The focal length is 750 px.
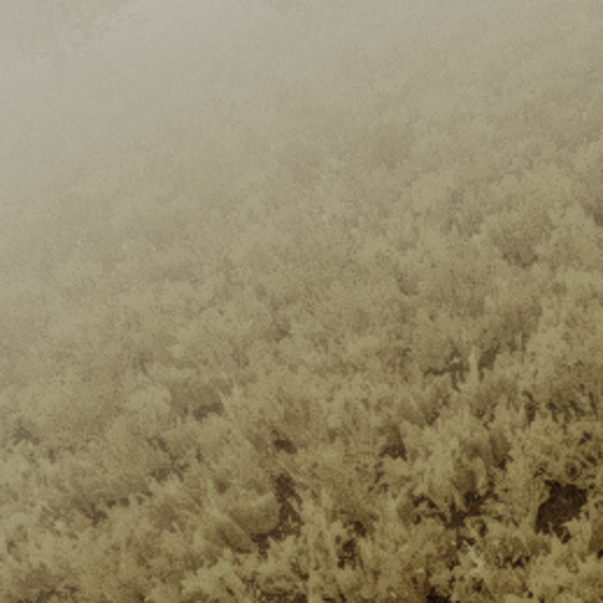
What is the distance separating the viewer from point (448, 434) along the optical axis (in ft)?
14.7

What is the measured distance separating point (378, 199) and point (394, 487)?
4.73 m

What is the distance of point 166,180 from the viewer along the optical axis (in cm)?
1124

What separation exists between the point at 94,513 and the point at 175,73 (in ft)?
48.4

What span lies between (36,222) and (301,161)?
3.99 meters

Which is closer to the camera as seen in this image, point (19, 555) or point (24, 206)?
point (19, 555)

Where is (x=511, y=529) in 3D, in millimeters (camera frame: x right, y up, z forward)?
(1142, -1246, 3812)

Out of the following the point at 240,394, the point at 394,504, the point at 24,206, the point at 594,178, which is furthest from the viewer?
the point at 24,206

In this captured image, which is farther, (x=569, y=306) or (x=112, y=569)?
(x=569, y=306)

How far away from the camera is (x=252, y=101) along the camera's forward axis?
1504 cm

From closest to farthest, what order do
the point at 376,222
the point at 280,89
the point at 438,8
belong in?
1. the point at 376,222
2. the point at 280,89
3. the point at 438,8

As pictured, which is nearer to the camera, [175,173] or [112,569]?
[112,569]

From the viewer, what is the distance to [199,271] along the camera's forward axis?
8178 mm

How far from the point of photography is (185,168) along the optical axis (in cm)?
1226

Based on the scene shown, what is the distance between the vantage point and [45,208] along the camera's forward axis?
1172cm

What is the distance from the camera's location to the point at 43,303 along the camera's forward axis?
8.85 metres

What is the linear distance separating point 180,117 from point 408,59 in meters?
4.73

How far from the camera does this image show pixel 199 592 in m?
4.29

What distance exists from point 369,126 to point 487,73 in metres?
2.72

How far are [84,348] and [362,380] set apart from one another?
9.85 feet

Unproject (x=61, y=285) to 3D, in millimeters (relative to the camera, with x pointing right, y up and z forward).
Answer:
(-2554, 97, 8869)

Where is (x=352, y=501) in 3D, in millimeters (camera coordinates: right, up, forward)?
(318, -1232, 4436)

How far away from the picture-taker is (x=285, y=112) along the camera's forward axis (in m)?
13.2
